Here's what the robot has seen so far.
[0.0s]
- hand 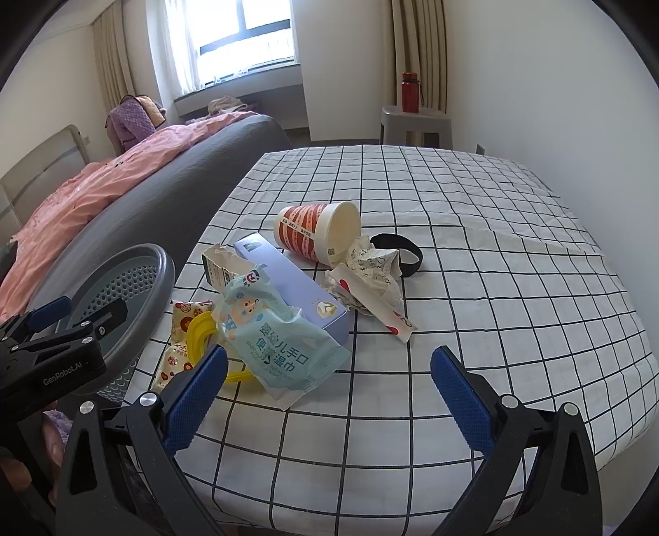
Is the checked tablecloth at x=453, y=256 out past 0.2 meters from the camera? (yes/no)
yes
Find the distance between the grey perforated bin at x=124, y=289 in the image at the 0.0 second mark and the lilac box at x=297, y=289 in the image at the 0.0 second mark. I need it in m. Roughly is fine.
approximately 0.39 meters
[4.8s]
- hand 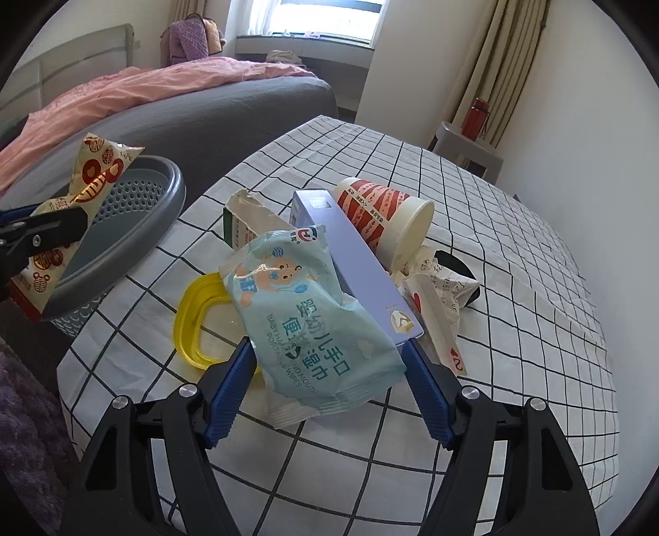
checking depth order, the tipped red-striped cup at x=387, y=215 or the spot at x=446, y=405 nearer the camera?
the spot at x=446, y=405
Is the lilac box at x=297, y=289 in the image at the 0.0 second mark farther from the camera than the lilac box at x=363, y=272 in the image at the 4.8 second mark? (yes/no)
yes
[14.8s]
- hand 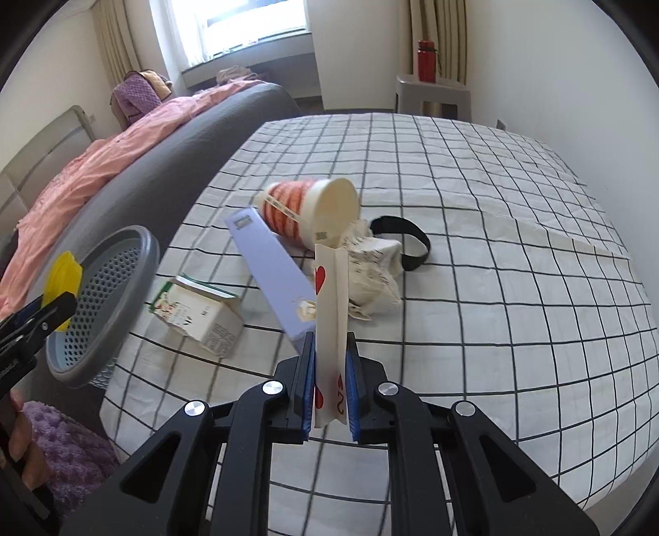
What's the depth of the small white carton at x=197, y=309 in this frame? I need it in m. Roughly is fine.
approximately 0.18 meters
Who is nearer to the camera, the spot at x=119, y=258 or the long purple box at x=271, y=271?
the long purple box at x=271, y=271
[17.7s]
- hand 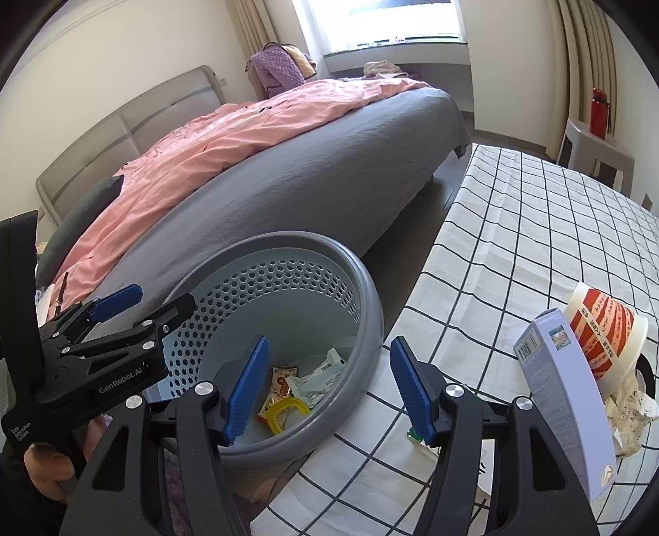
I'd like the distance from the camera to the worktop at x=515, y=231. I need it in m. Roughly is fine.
approximately 0.23 meters
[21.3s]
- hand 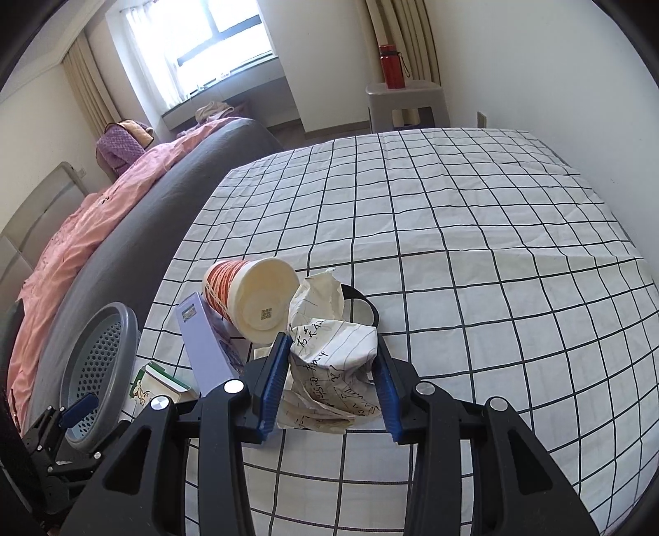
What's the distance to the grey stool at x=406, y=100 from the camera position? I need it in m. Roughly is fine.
approximately 0.68 meters
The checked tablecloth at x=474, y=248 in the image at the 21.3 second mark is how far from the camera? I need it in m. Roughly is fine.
approximately 0.22 meters
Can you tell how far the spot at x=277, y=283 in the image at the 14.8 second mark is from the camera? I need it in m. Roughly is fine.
approximately 0.17 meters
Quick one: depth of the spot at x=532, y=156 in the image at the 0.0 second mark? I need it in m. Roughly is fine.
approximately 0.56 meters
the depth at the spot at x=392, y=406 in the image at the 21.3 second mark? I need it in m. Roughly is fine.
approximately 0.07 meters
